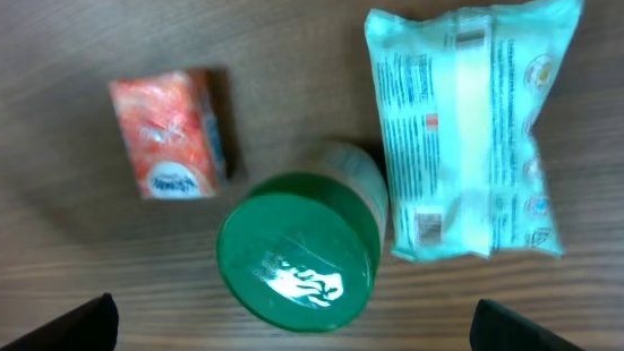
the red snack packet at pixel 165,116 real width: 5.6 cm.
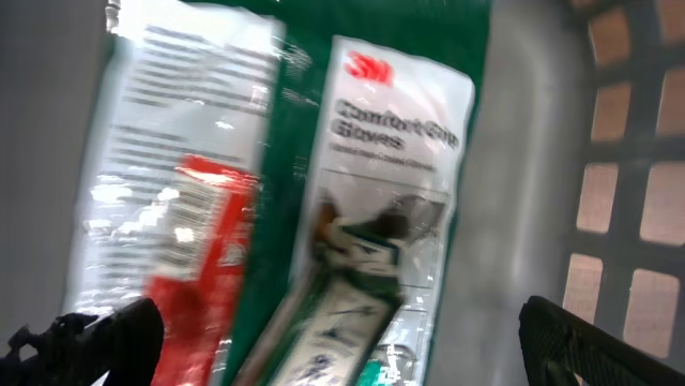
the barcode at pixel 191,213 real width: 1.3 cm.
